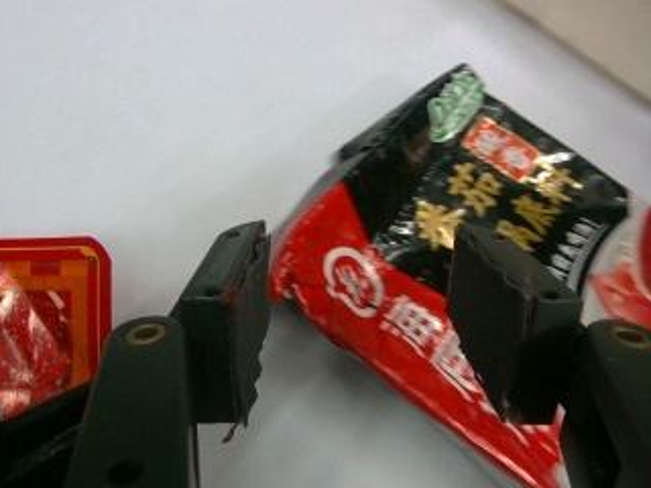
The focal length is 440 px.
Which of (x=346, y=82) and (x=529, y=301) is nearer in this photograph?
(x=529, y=301)

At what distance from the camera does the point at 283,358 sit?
159 millimetres

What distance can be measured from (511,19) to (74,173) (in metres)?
0.261

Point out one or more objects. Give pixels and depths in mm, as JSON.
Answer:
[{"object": "sauce packet", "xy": [397, 293], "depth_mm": 155}]

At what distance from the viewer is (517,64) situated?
0.255m

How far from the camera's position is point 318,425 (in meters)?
0.151

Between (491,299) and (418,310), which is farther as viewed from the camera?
(418,310)

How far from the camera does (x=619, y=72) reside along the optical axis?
0.253 meters

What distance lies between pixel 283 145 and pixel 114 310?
0.327ft

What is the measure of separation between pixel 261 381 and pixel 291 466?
0.029 metres

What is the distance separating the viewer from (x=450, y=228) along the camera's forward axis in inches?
6.81

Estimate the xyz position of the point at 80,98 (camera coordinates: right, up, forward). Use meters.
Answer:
(-0.110, 0.065, 0.195)

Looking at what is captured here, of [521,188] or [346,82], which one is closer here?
[521,188]

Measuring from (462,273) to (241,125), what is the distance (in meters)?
0.140

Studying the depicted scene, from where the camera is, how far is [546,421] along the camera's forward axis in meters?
0.079

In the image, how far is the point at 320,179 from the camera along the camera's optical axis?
179mm

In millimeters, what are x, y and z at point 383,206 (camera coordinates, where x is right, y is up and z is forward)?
(22, 14, 168)

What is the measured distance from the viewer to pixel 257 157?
196 mm
